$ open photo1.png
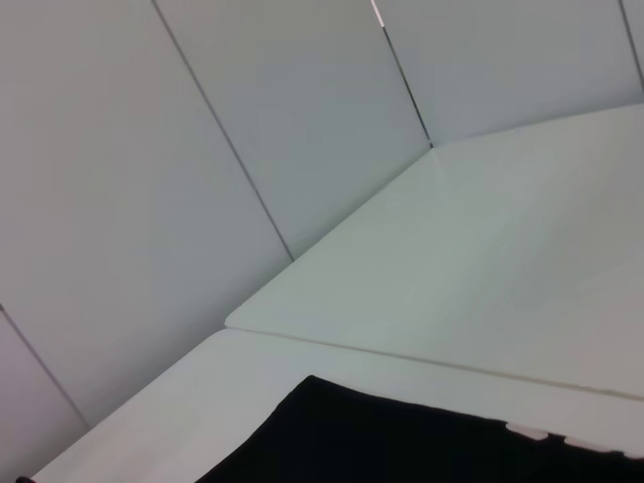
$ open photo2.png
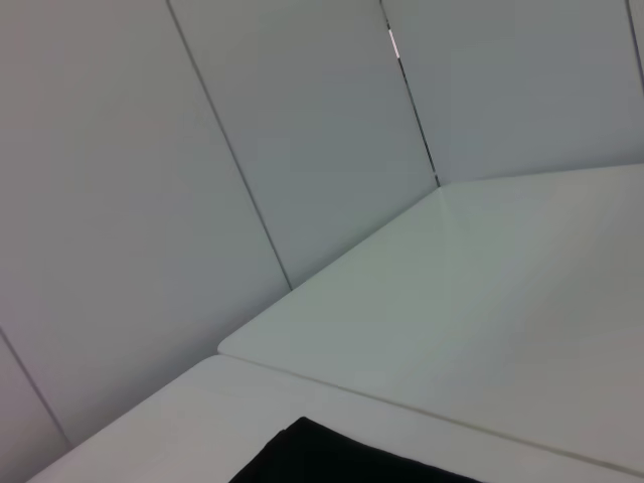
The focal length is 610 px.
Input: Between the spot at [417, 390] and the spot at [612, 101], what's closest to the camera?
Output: The spot at [417, 390] is closer to the camera.
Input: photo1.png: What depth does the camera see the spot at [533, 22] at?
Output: 944 millimeters or so.
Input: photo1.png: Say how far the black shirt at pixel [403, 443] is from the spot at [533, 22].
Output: roughly 723 millimeters
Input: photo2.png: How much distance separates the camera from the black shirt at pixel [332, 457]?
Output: 546 millimeters, roughly.
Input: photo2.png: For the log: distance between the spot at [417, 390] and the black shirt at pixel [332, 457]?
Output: ~110 millimeters
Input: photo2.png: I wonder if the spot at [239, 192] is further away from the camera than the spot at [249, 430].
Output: Yes.
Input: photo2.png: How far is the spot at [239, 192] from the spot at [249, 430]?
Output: The distance is about 420 millimeters.
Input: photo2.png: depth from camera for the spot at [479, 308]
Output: I'd say 705 millimeters.
